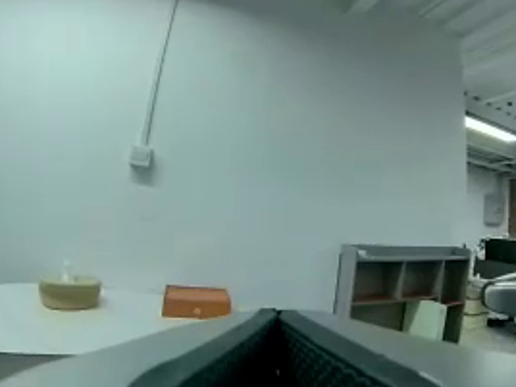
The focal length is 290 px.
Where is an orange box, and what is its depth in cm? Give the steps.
Position in the image: (197, 303)
Edges: (164, 300), (230, 304)
Apparent span = √((230 − 164)² + (304 − 300)²) = 66 px
True span ≈ 23.7 cm
Depth = focal length × true span / apparent span = 290 × 23.7 / 66 = 104.1 cm
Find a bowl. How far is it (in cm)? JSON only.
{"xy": [70, 293], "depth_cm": 83.2}
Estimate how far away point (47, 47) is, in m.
1.112
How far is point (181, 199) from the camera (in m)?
1.244
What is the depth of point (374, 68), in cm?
160.7
